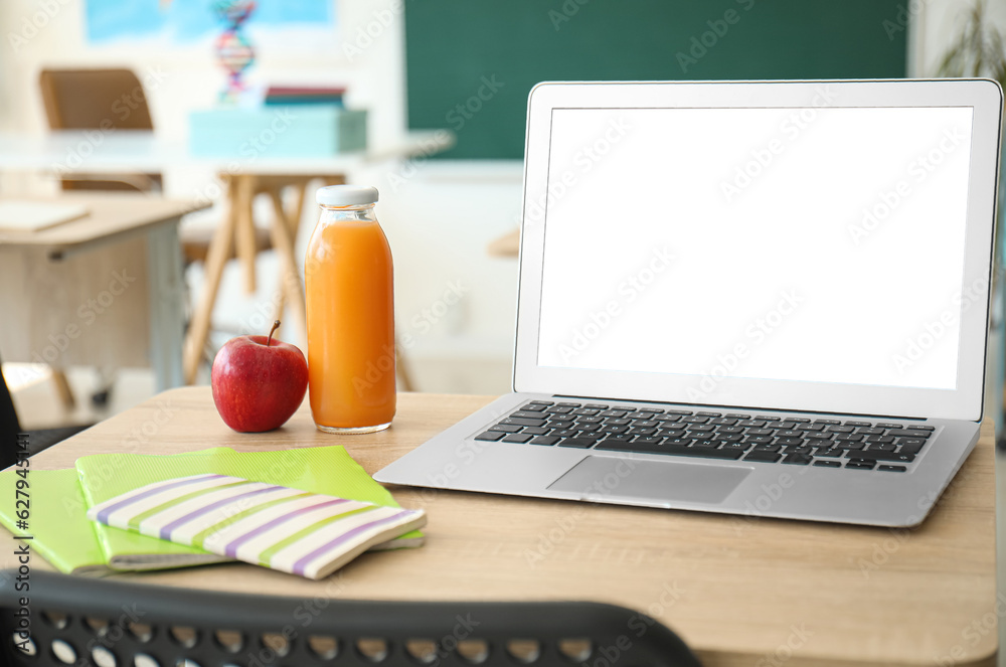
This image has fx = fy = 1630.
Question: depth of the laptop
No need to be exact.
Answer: 42 inches

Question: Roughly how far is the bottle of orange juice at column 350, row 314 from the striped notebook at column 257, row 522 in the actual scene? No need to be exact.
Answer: 9 inches

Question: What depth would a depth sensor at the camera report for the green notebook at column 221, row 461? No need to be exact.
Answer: 38 inches

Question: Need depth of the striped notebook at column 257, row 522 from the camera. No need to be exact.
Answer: 33 inches

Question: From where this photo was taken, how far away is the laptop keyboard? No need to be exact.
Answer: 39 inches

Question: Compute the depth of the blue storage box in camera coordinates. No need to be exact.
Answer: 108 inches

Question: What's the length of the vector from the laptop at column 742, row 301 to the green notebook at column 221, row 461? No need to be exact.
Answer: 14 inches

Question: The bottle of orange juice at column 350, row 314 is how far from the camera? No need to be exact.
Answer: 41 inches

